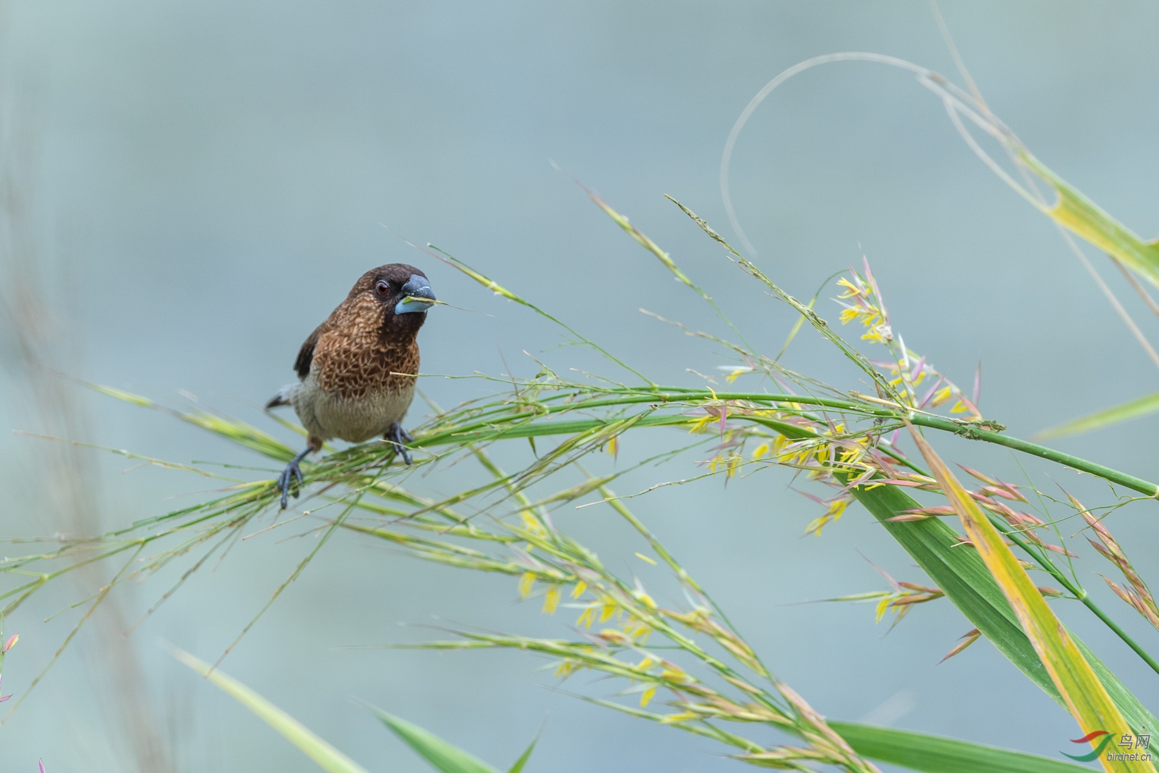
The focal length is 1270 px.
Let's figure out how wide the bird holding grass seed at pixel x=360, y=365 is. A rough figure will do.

Approximately 0.04 m.

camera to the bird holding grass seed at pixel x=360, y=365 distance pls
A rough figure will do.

Approximately 0.43 m.

